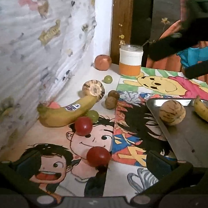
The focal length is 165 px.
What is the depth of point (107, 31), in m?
0.60
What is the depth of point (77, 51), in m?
0.37
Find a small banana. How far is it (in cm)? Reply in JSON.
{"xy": [207, 112], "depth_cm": 31.7}
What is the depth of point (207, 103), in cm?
37.8
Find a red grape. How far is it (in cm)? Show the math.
Position in the image: (98, 156)
Opposite edges: (87, 152), (109, 162)
Size in pixels = sqrt((109 - 87)**2 + (162 - 152)**2) = 24 px
True size ~ 3.2 cm
Distance = focal length * true size / size in pixels = 165 * 3.2 / 24 = 22.0 cm
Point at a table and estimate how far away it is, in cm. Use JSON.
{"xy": [127, 171], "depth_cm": 20.6}
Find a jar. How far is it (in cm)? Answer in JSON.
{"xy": [131, 60], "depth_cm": 53.3}
